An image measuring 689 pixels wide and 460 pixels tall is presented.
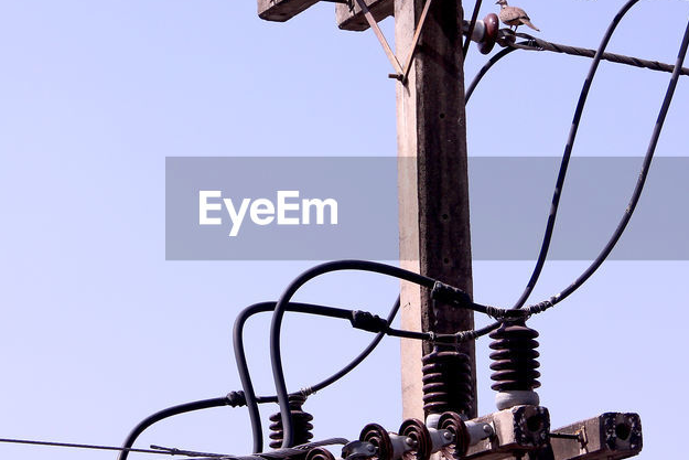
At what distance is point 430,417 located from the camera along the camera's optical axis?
25.8ft

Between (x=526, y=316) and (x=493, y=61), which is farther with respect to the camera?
(x=493, y=61)

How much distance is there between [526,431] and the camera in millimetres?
7475

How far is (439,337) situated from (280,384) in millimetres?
747

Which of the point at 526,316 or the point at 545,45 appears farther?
the point at 545,45

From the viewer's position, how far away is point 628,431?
7.42 metres

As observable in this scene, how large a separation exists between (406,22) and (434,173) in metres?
0.78

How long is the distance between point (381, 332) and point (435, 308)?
266 millimetres

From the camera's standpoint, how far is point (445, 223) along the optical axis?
8.30 metres

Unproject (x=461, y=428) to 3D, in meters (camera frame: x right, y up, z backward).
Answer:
(0.48, -0.82, -7.55)

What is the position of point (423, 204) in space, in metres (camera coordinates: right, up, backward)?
(0.36, 0.12, -8.28)

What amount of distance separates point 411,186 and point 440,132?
286 mm

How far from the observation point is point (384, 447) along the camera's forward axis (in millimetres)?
7693

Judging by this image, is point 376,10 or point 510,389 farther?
point 376,10

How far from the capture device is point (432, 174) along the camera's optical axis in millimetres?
8312

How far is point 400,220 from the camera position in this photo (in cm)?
843

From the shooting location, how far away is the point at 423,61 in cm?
849

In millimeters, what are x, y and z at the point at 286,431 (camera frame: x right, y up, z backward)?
(-248, -858, -7778)

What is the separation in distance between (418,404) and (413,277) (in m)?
0.57

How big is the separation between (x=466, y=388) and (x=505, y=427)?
57cm

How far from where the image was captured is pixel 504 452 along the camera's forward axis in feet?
24.7
